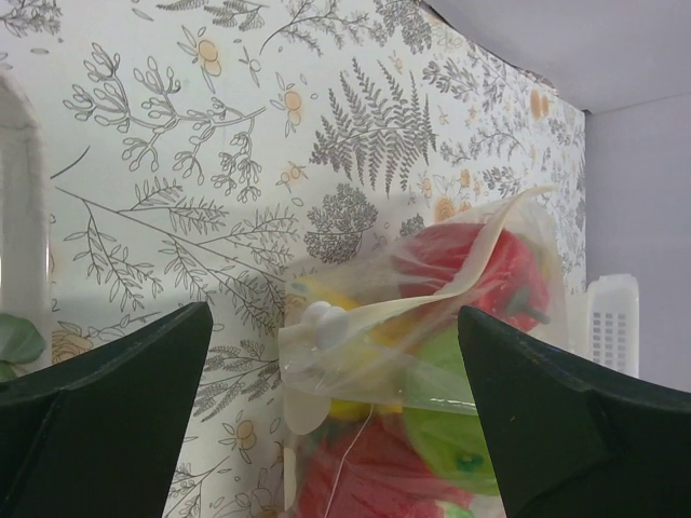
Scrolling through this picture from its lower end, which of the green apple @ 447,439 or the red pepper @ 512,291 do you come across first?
the green apple
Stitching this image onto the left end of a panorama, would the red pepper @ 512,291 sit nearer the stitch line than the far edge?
yes
